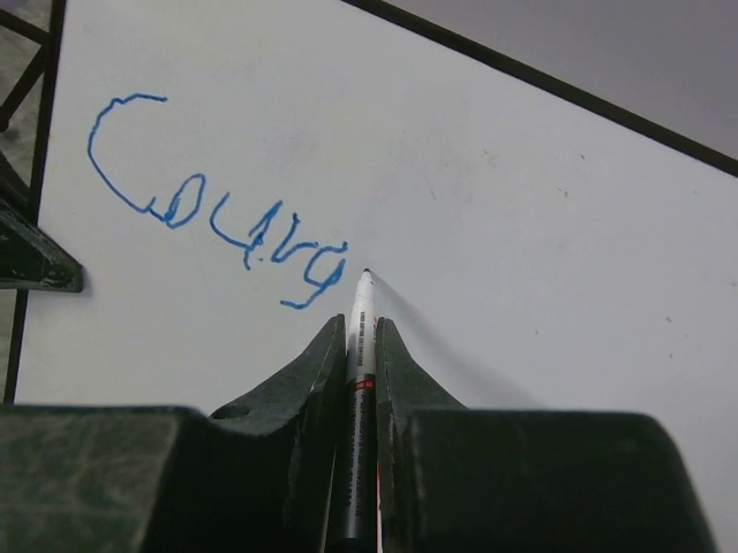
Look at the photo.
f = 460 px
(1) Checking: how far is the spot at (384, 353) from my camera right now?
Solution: 4.4 inches
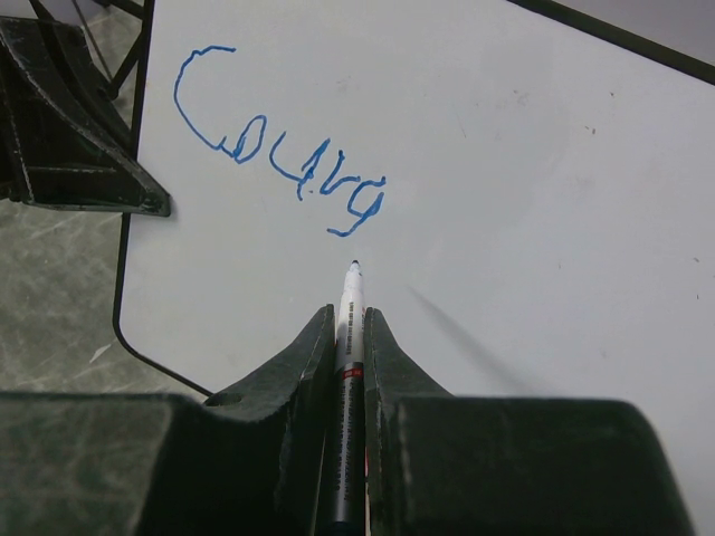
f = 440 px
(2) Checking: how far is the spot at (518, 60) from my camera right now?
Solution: 7.4 inches
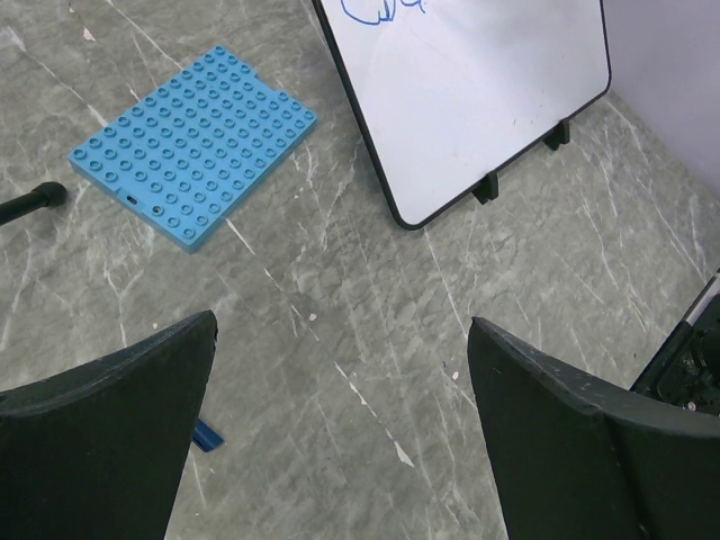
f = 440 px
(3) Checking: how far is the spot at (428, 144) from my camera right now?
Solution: 16.5 inches
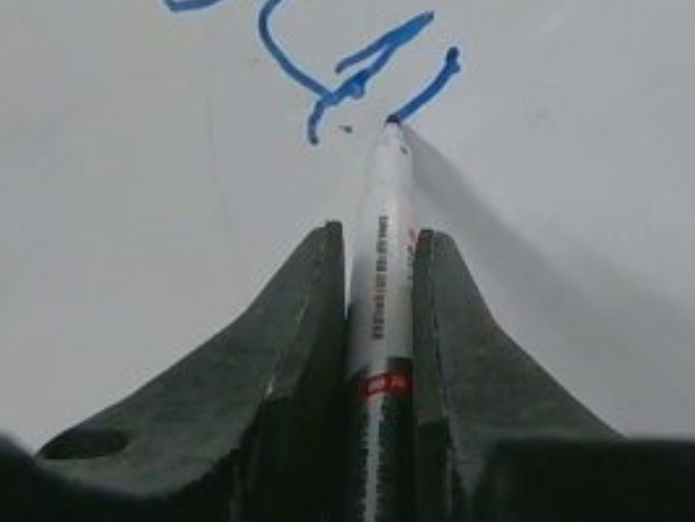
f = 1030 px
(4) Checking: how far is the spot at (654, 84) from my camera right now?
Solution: 7.0 inches
